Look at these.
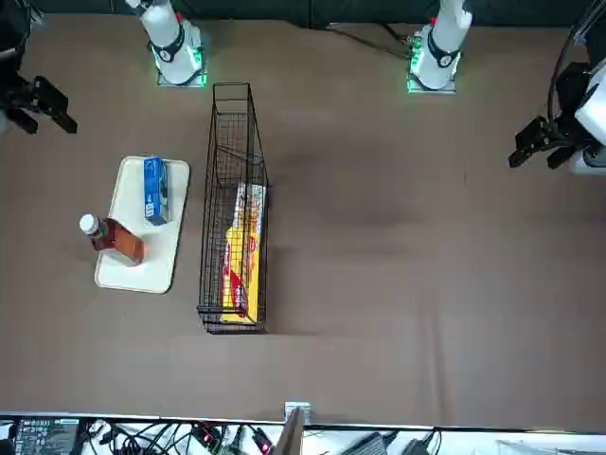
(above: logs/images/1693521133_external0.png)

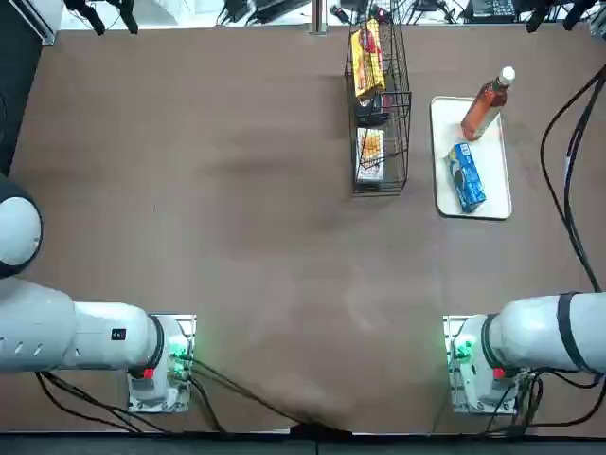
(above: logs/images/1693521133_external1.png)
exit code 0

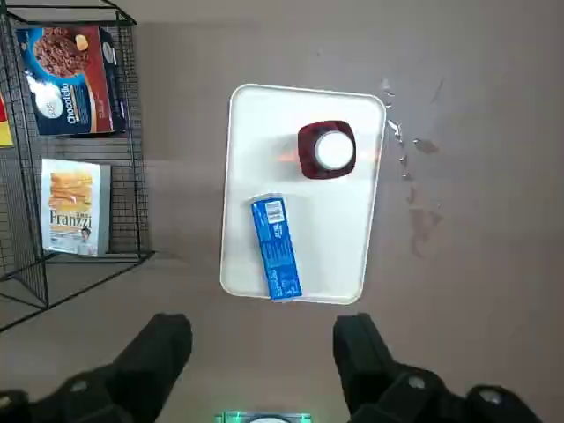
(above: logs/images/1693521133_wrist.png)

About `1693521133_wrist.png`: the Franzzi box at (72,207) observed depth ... 0.565 m
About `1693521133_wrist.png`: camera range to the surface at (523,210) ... 0.615 m
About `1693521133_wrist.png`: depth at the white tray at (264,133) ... 0.589 m
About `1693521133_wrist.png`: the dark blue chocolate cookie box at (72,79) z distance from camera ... 0.510 m
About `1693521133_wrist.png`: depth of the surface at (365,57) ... 0.567 m
